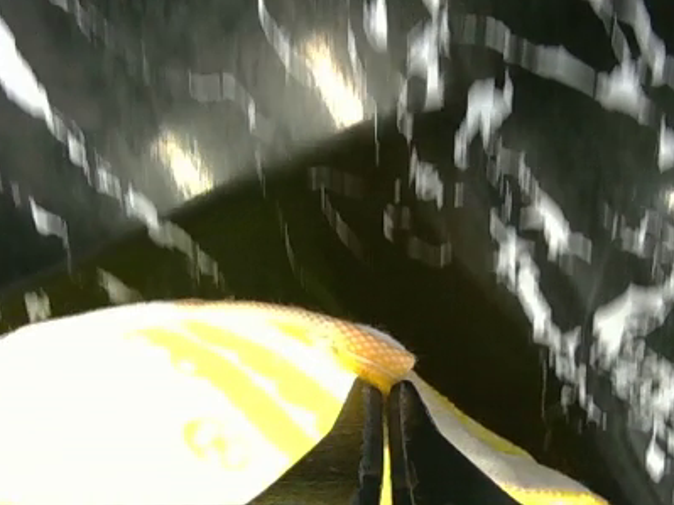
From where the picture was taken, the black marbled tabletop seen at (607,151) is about 16.9 cm away.
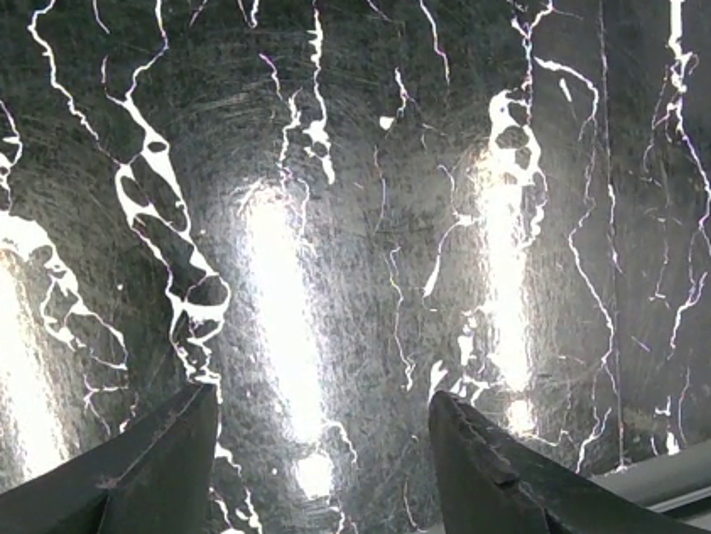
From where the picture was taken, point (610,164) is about 32.9 cm away.
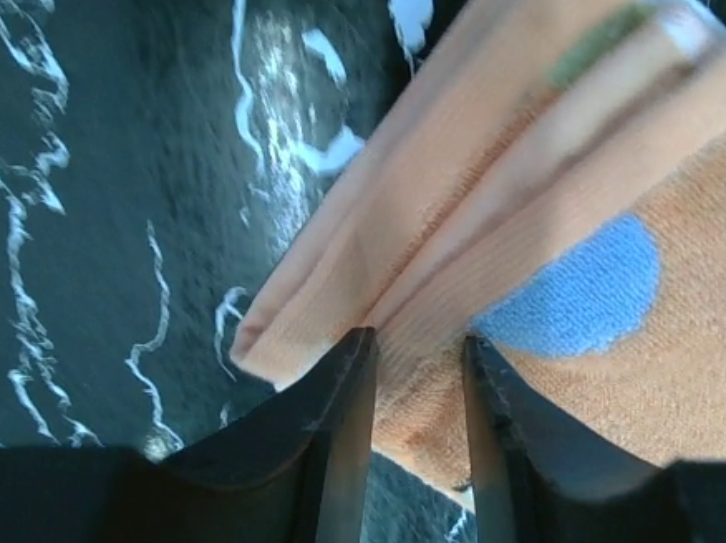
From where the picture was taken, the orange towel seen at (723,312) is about 13.6 cm away.
